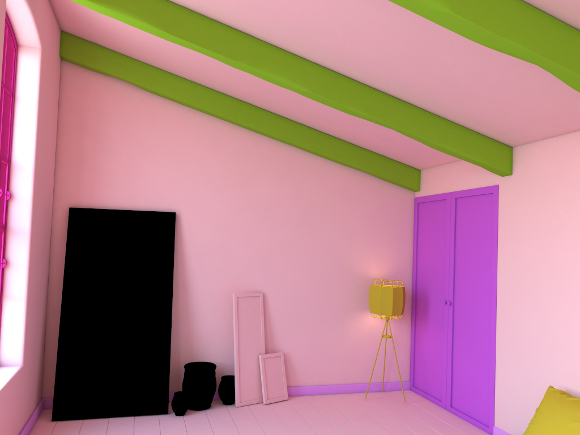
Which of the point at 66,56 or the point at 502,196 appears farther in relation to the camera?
the point at 66,56

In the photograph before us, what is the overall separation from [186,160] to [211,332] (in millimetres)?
2074

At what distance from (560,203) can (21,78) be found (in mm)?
4950

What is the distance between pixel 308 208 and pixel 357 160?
885 millimetres

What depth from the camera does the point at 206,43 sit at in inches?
166

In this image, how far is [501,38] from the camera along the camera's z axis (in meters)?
2.85

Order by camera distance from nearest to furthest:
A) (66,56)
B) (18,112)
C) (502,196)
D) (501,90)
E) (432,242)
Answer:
(501,90) → (18,112) → (502,196) → (66,56) → (432,242)

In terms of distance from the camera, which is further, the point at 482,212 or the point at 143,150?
the point at 143,150

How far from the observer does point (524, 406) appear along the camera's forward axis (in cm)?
473

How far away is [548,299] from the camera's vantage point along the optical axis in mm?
4512

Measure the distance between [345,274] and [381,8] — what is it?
12.4 feet

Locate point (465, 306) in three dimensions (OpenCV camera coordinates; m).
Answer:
(1.98, 0.94, 5.68)

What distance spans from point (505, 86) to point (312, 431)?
3.66 metres

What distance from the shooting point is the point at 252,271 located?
242 inches

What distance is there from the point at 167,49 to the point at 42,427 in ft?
13.0

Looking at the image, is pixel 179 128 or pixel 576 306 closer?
pixel 576 306

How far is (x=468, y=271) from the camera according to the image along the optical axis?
5.67m

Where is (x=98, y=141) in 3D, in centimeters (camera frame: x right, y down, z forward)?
(-217, -93, 570)

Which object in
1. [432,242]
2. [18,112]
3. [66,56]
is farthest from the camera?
[432,242]

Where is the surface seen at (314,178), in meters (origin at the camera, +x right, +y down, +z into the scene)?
(0.31, -0.58, 6.42)

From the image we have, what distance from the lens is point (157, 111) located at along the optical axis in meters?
5.89

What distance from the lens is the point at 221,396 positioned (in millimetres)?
5769

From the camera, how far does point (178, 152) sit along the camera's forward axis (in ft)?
19.5
